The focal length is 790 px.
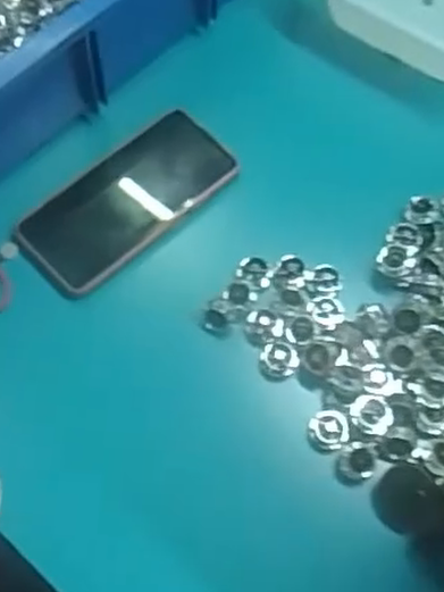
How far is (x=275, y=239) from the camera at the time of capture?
78.7 centimetres

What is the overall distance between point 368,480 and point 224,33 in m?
0.42

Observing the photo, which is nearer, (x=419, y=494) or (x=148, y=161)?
(x=419, y=494)

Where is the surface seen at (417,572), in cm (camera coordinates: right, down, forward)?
(13.1, 18.4, 51.6)

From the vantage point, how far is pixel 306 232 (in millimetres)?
780

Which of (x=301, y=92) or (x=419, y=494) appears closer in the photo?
(x=419, y=494)

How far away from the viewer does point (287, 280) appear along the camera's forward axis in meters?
0.60

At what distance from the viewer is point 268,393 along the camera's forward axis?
1.873 ft

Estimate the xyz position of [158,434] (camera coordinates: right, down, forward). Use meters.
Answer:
(-0.047, 0.103, 0.582)

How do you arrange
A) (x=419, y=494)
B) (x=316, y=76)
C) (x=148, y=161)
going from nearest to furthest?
(x=419, y=494) → (x=148, y=161) → (x=316, y=76)

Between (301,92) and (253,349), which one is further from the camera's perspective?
(301,92)

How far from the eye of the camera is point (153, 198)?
2.069ft

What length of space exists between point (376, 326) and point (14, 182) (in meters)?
0.31

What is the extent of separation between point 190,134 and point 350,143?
171mm

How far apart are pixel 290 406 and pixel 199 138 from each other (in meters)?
0.23

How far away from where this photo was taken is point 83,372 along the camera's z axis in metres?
0.62

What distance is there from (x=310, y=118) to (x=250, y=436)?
322 mm

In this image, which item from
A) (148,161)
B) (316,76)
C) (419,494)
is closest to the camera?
(419,494)

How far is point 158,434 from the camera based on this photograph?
58.2 cm

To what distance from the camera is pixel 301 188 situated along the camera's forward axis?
2.517ft

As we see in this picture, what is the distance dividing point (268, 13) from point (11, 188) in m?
0.28

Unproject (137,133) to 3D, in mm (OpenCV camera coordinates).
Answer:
(-68, -132, 660)

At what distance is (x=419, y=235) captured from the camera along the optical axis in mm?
615
